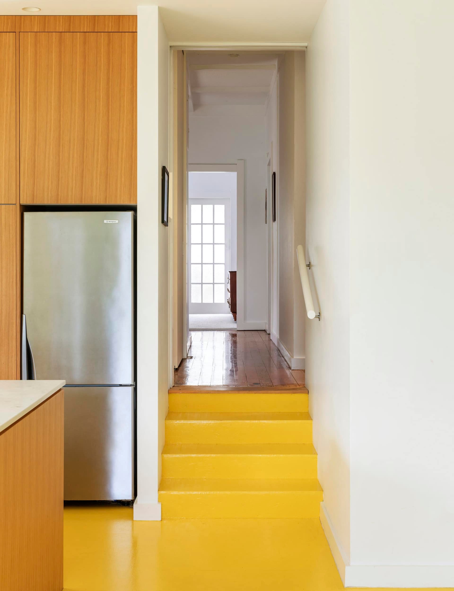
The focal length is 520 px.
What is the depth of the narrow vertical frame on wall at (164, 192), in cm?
276.0
